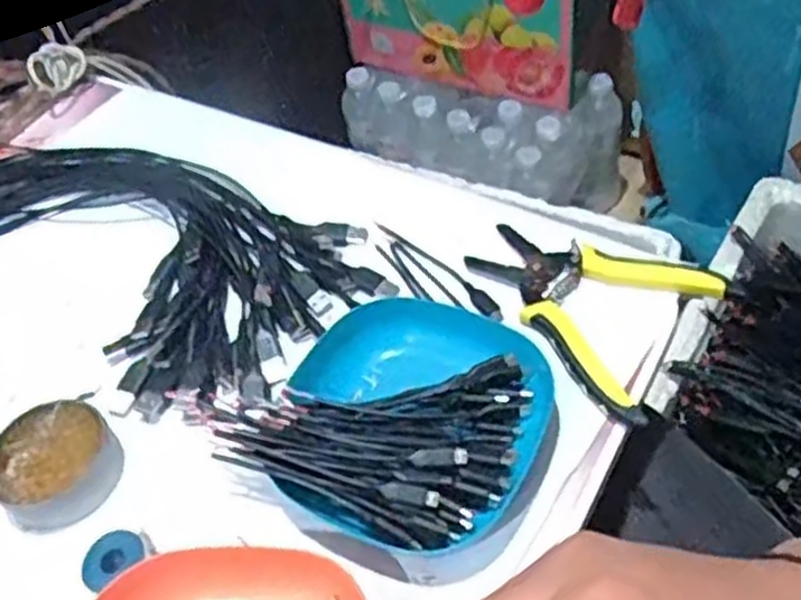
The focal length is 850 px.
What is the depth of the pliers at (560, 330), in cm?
51.9
